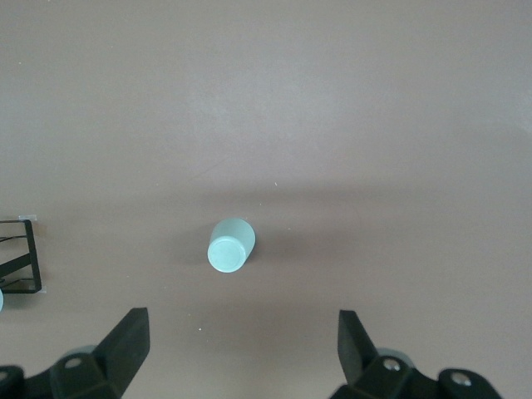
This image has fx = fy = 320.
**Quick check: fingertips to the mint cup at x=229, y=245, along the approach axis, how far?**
11.9in along the approach axis.

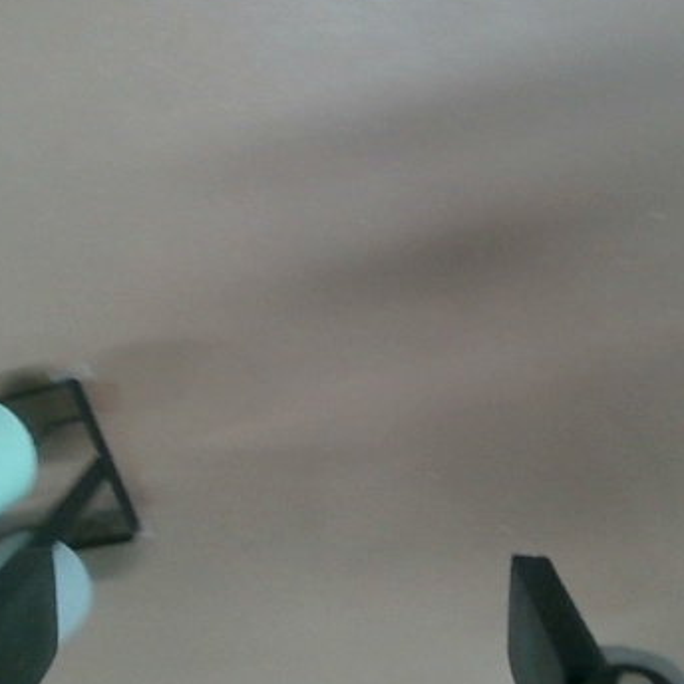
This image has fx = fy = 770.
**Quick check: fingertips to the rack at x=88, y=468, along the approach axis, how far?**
14.1in along the approach axis.

